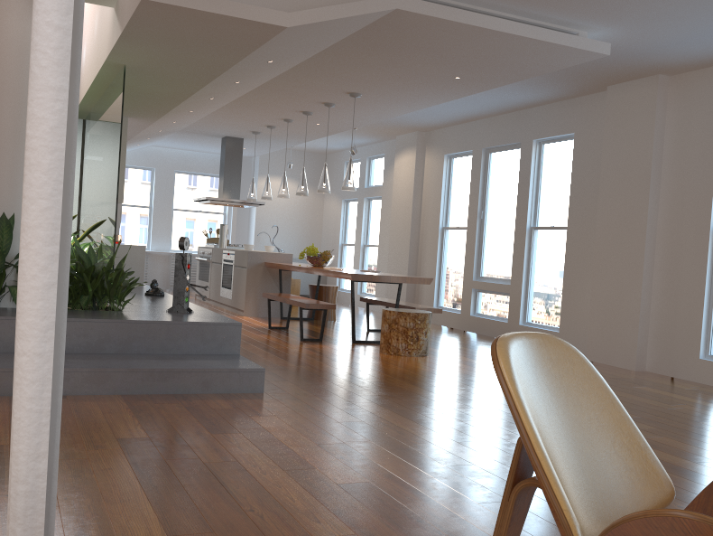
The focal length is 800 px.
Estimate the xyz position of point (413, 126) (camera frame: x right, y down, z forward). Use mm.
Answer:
(796, -1962, 11097)

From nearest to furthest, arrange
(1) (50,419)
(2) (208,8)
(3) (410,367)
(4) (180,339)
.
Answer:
(1) (50,419)
(2) (208,8)
(4) (180,339)
(3) (410,367)

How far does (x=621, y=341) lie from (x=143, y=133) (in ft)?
22.3

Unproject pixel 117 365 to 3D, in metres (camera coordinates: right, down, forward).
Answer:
(-1.39, 0.57, 4.71)

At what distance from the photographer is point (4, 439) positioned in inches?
137

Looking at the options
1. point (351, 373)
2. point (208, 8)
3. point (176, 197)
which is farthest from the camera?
point (176, 197)

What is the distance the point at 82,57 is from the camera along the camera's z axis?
8571mm

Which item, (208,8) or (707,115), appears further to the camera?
(707,115)

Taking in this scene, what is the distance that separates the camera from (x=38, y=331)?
1.82 m

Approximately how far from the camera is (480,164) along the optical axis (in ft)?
33.2

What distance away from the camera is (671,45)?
6261mm

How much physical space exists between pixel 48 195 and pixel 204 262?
10696 mm

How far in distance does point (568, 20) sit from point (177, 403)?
12.7 feet

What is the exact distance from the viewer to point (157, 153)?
1446 centimetres

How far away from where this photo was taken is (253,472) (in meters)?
3.21

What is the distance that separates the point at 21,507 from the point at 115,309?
4167 mm

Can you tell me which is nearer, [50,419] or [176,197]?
[50,419]

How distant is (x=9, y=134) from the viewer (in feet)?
17.9

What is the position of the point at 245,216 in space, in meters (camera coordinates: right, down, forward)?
(-2.08, -0.96, 15.05)

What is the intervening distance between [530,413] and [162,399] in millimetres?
3255

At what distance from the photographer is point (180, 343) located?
5.34 metres

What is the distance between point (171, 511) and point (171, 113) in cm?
687

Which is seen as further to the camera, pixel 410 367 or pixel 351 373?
pixel 410 367
